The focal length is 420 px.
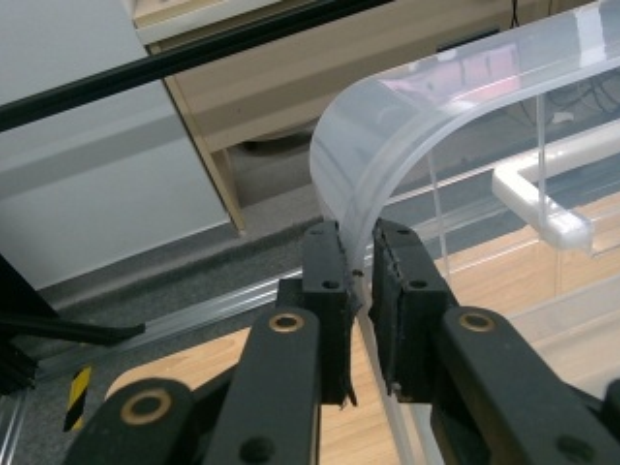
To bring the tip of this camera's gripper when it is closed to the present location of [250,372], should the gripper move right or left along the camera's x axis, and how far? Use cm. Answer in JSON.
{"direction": "left", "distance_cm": 1.9}

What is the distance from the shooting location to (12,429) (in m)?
1.13

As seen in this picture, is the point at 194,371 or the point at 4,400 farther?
the point at 4,400

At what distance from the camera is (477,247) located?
21.1 cm

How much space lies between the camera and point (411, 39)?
1274 mm

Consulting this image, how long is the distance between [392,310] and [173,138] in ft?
4.11

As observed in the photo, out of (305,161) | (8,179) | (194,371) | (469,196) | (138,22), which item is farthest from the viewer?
(305,161)

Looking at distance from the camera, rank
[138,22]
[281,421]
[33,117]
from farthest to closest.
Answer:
1. [138,22]
2. [33,117]
3. [281,421]

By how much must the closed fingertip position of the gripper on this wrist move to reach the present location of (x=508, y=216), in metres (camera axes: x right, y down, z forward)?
(0.088, -0.015, 0.095)

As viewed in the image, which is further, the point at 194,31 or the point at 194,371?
the point at 194,31

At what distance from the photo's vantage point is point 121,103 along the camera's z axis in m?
1.14

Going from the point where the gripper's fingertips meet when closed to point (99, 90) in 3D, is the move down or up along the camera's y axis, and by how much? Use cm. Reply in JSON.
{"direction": "up", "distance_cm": 28.5}

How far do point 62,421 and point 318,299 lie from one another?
1.32 metres

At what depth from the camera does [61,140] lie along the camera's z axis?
115.6 cm

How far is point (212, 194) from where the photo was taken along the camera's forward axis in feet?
4.51

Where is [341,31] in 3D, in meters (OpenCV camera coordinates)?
(0.093, -0.579, 1.209)

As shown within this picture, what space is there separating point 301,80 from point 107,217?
740mm

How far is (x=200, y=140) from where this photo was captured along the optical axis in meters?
1.27

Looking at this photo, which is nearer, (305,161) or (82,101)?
(82,101)

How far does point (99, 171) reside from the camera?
4.045 ft

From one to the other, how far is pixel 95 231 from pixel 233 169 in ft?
2.19

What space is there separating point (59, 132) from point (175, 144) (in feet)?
0.99

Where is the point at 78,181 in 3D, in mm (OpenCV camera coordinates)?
(-678, -151, 1235)

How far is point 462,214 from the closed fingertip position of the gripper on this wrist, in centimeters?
11.2

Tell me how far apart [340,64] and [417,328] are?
51.00 inches

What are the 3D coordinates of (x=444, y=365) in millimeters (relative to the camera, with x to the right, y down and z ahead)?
(23, 23, 72)

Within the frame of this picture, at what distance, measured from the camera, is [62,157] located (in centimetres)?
118.5
